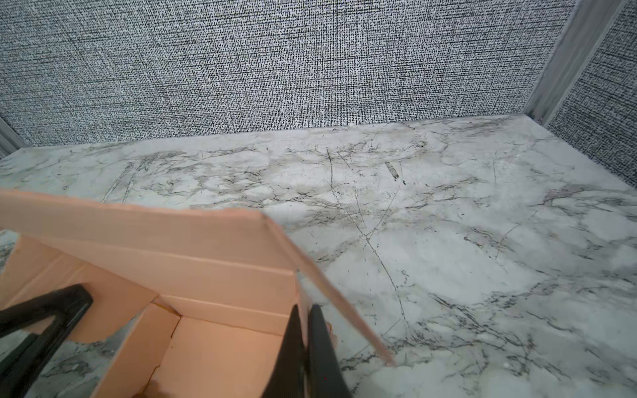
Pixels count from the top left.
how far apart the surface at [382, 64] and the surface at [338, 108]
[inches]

4.2 in

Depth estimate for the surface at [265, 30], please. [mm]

393 mm

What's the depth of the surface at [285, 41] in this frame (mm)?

401 mm

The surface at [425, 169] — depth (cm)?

35.2 cm

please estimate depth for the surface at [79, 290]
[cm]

12.3 cm

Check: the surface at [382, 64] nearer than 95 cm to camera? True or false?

true

